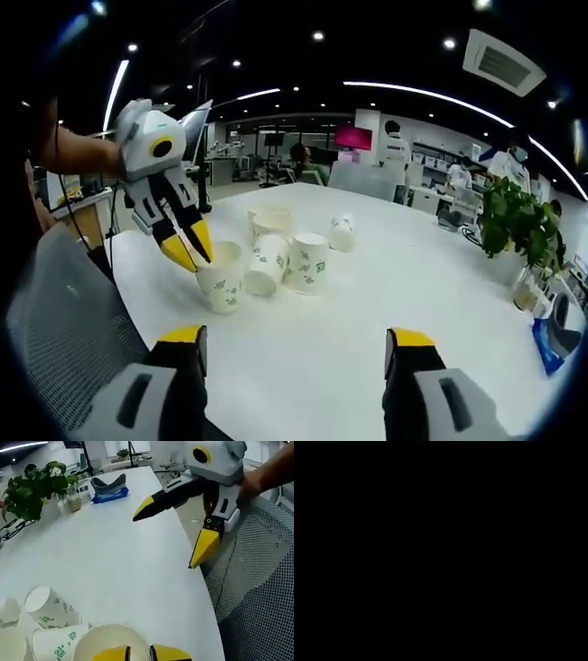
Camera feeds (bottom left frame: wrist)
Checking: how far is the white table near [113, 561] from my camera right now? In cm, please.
~33.2 cm
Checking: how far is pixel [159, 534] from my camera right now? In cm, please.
~39.5 cm
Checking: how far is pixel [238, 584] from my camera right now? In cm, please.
~21.7 cm
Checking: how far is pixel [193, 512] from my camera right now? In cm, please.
~232.7 cm
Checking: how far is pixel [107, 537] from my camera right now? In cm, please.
~41.5 cm
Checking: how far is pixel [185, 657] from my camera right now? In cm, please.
~7.9 cm
